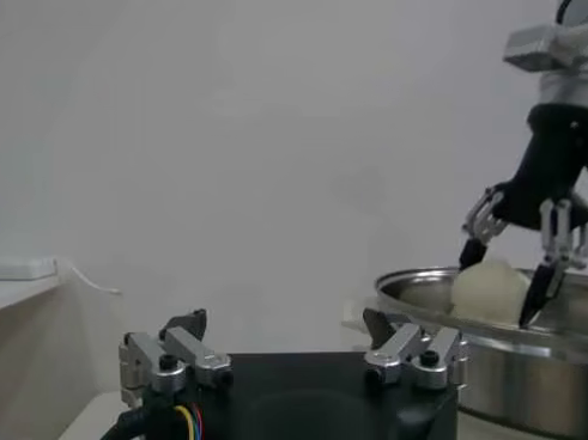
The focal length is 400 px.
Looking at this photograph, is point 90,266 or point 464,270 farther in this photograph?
point 90,266

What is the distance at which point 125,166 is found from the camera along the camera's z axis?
62.1 centimetres

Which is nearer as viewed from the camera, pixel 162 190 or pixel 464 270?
pixel 464 270

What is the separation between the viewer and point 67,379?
633mm

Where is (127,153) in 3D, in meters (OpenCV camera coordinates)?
(-0.270, -0.108, 0.621)

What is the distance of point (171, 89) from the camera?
62.2 cm

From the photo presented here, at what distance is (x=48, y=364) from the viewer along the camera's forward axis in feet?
2.057

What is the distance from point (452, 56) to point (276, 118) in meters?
0.302

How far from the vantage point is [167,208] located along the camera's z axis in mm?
632

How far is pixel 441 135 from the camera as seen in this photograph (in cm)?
66.8

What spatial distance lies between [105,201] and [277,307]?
0.332 meters

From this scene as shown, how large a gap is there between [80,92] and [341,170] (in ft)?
1.441

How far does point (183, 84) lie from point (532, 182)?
1.636ft

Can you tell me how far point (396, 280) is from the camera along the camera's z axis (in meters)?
0.484

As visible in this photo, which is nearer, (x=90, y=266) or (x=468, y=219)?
(x=468, y=219)

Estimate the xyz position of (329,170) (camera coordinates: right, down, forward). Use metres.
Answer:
(0.057, -0.081, 0.654)

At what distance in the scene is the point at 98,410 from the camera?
1.945ft

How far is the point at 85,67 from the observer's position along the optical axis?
607 millimetres

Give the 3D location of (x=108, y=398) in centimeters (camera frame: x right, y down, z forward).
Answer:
(-31.1, 29.9, 63.0)

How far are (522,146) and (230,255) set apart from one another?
1.689ft

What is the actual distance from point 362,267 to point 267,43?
0.395m
